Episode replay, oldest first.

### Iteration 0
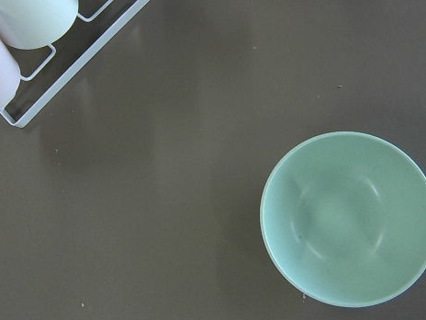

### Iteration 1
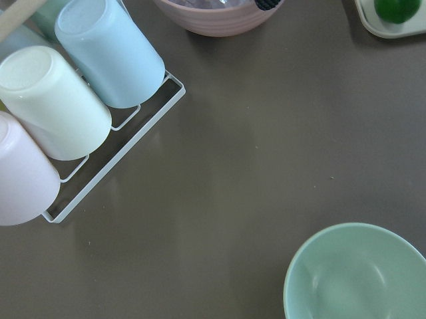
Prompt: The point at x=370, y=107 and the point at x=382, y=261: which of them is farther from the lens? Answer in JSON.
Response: {"value": "point at x=370, y=107"}

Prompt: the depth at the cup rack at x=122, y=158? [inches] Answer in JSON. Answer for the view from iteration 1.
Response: {"value_in": 15.0}

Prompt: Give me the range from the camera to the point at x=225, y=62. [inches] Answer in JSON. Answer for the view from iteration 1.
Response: {"value_in": 15.8}

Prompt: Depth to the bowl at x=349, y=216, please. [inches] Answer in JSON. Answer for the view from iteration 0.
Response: {"value_in": 15.0}

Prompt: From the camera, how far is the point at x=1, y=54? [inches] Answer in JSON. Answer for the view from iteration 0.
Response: {"value_in": 13.3}

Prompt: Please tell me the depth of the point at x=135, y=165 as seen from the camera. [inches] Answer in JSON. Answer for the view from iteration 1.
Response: {"value_in": 14.9}

